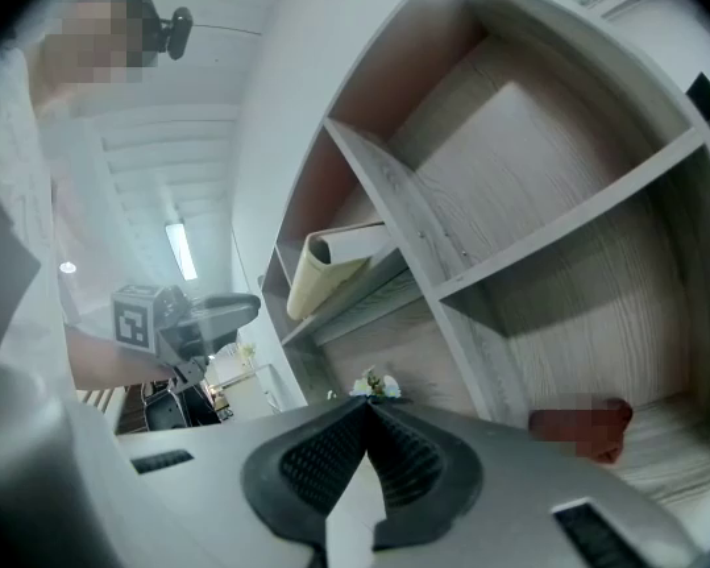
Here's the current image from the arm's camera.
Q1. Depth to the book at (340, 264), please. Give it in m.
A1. 0.211

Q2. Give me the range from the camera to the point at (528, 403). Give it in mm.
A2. 206

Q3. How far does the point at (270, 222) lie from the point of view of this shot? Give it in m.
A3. 0.906

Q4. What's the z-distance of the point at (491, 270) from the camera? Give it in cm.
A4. 13.2

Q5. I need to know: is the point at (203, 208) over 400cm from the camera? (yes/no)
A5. no

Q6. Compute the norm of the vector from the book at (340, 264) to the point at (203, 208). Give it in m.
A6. 2.464

